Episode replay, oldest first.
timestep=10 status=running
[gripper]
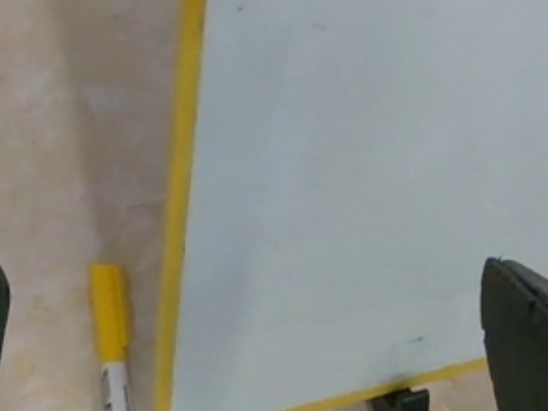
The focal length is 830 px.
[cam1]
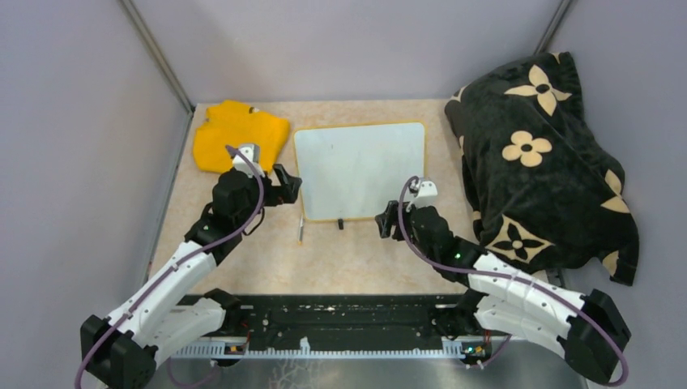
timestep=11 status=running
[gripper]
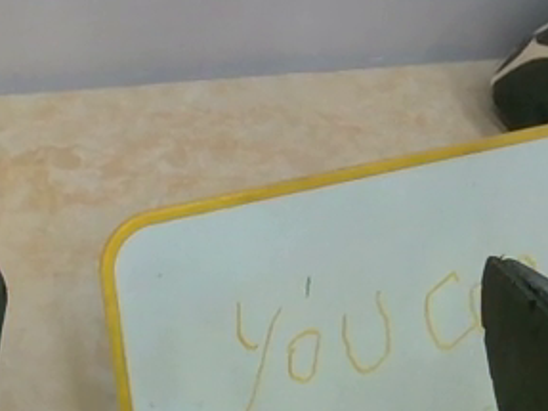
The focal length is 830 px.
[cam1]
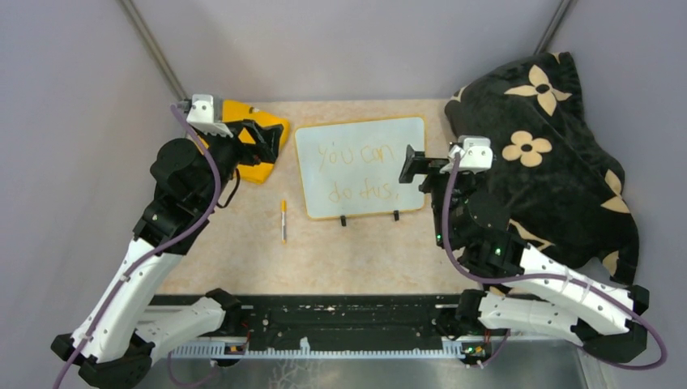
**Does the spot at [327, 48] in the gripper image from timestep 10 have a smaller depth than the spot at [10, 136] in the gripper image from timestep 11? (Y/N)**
Y.

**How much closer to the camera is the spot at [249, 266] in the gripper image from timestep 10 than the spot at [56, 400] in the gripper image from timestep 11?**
29.1 centimetres.

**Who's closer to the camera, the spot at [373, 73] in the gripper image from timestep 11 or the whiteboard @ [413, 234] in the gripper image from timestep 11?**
The whiteboard @ [413, 234] in the gripper image from timestep 11.

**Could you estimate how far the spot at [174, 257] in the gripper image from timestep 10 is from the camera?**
Approximately 25.5 centimetres.

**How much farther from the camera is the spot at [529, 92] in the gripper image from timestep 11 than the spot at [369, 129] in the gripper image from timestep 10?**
53.9 centimetres.

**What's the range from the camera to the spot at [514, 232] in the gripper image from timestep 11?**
Approximately 47.3 centimetres.

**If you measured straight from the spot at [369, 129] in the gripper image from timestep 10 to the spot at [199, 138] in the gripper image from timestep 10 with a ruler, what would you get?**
Approximately 5.8 centimetres.

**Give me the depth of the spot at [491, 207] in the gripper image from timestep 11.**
Approximately 46.1 centimetres.

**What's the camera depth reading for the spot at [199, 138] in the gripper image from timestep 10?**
Approximately 23.0 centimetres.

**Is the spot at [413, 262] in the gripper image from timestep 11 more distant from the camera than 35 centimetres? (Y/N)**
Y.

